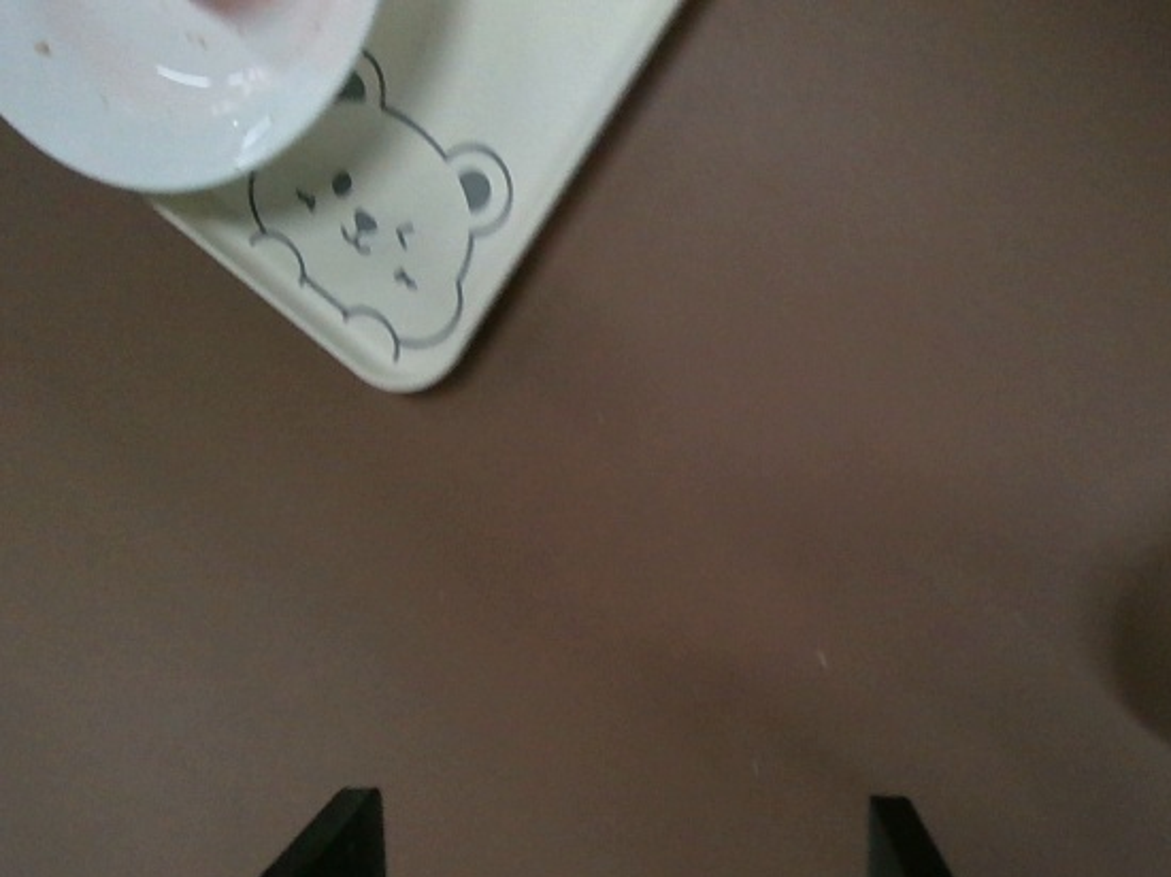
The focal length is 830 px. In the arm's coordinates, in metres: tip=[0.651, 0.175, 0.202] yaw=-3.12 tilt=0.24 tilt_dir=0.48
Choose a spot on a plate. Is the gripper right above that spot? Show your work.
Plate: pixel (162, 96)
Going straight down, the gripper lands at: (758, 550)
Offset right in the picture ≈ -0.260 m
Offset up in the picture ≈ 0.197 m
Picture right, in the arm's axes = (cos(yaw), sin(yaw)) = (cos(-3.12), sin(-3.12)) = (-1.000, -0.022)
Picture up, in the arm's axes = (-sin(yaw), cos(yaw)) = (0.022, -1.000)
Move = offset right × picture right + offset up × picture up = -0.260 × (-1.000, -0.022) + 0.197 × (0.022, -1.000) = (0.264, -0.191) m
Target = tip + move = (0.651, 0.175) + (0.264, -0.191) = (0.915, -0.016) m
Length of the move = √(0.264² + (-0.191)²) = 0.326 m
Lined up (within 0.02 m)? 0.326 ≥ 0.02, so no
